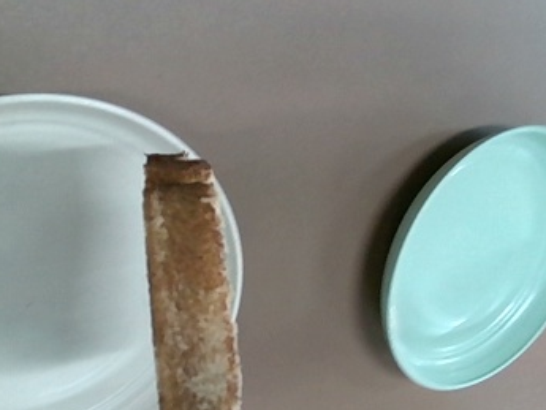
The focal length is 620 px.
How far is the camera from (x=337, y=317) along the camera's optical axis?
0.41 m

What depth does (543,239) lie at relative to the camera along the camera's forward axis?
484 mm

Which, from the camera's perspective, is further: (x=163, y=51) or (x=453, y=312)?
(x=453, y=312)

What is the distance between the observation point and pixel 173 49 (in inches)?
11.64

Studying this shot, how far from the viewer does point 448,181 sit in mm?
382

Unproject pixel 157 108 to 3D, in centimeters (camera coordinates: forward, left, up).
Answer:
(30.0, 5.6, 4.7)

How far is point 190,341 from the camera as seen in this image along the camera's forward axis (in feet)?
0.38

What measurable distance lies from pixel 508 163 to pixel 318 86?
0.554ft

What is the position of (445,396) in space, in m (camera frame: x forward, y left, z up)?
(0.503, -0.142, -0.158)

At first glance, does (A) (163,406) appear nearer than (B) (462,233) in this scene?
Yes

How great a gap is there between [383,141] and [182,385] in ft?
0.95

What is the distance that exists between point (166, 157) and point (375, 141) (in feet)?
0.87

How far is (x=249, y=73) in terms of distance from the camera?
0.32m

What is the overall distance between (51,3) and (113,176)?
8.1cm

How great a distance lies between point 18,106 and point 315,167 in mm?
173

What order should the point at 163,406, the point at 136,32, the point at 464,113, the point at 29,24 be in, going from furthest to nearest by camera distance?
1. the point at 464,113
2. the point at 136,32
3. the point at 29,24
4. the point at 163,406

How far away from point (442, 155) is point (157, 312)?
0.33 m

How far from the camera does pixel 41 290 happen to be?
0.945ft

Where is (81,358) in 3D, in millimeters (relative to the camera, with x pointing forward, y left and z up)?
(310, 99, -79)

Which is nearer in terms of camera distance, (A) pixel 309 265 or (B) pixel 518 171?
(A) pixel 309 265

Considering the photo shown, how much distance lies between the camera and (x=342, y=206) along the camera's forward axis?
0.38 metres

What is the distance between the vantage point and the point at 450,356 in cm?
46.4

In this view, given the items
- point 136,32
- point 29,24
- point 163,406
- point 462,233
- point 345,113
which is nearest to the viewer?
point 163,406
